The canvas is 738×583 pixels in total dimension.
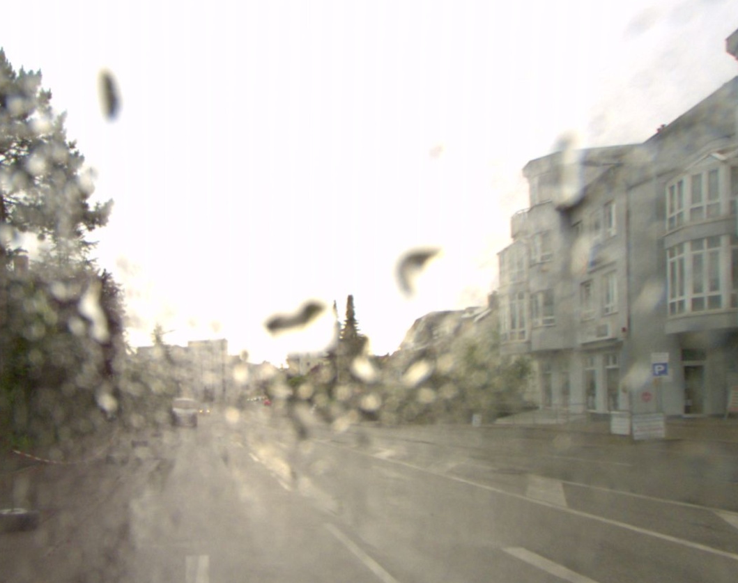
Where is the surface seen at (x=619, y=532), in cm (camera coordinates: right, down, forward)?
(280, 284, 803)

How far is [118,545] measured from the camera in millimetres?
6756

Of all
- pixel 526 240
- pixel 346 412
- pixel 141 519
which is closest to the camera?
pixel 141 519

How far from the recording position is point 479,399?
42202 millimetres

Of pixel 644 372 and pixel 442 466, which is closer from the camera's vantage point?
pixel 442 466

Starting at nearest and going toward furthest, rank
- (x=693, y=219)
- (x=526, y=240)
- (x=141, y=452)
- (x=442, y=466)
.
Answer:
1. (x=442, y=466)
2. (x=141, y=452)
3. (x=693, y=219)
4. (x=526, y=240)

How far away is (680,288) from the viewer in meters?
25.9

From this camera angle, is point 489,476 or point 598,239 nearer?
point 489,476

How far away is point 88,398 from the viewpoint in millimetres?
29145

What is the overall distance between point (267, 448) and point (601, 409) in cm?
1509

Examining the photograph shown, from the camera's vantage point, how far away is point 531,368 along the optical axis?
4230 cm

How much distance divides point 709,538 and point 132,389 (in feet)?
131

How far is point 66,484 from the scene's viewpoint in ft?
38.3

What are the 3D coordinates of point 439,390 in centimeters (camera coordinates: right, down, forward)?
(487, 762, 5058)

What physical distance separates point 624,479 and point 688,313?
45.3 ft

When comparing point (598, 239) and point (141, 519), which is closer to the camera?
point (141, 519)

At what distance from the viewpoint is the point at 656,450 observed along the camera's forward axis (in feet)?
61.3

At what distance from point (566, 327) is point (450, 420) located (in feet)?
37.4

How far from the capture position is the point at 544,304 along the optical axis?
1323 inches

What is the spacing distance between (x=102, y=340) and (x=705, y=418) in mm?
24806

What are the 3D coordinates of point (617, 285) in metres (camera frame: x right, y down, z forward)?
(9.30, 0.07, 29.42)

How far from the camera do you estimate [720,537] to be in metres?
7.84

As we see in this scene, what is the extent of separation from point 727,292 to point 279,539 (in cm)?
2118
